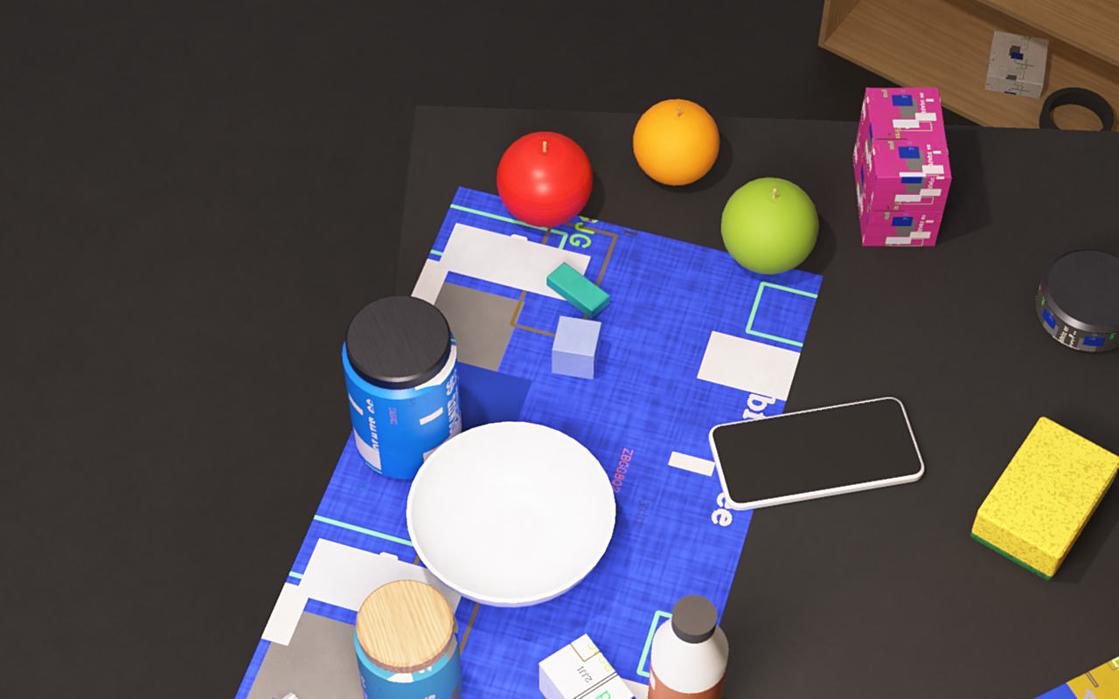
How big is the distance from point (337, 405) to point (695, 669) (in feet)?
3.881

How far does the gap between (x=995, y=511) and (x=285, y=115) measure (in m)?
1.465

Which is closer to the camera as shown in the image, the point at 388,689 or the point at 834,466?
the point at 388,689

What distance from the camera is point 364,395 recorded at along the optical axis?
1.513 metres

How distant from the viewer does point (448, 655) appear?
1.416 metres

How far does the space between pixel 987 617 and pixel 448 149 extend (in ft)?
2.026

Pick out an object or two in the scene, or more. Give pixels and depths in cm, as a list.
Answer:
- bowl [510,514]: 158.1 cm
- jar [407,644]: 140.0 cm

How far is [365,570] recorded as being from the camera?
1.557 metres

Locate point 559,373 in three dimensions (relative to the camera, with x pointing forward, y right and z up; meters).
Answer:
(1.659, 0.000, -0.019)

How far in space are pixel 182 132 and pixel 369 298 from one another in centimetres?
38.0

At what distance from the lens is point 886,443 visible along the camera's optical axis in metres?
1.614

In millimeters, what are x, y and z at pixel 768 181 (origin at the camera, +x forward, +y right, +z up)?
(1686, 172, 138)

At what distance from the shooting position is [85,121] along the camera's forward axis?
2.750 meters

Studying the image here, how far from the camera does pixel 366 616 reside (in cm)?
141.2

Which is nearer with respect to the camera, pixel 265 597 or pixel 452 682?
pixel 452 682

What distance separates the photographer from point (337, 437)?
2.467m

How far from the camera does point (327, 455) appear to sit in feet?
8.046

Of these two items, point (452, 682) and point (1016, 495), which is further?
point (1016, 495)
